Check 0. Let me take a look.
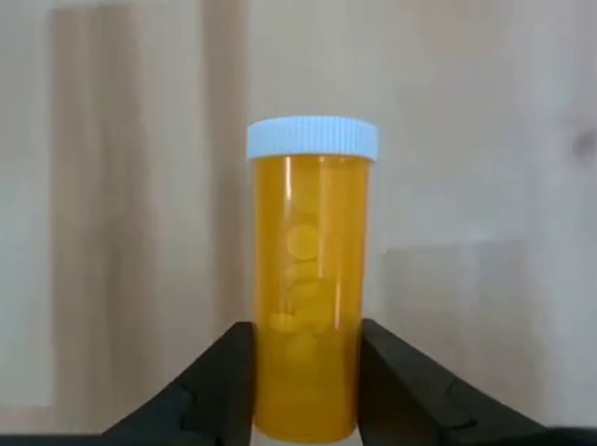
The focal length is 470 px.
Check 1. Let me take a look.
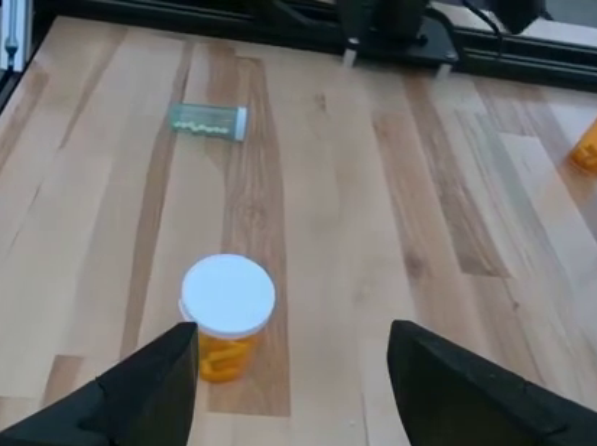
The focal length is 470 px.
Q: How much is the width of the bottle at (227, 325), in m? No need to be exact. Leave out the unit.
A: 0.04
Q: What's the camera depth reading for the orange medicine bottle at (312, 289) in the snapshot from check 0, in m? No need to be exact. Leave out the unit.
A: 0.09
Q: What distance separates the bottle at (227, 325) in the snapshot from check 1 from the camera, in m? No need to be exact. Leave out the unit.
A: 0.21
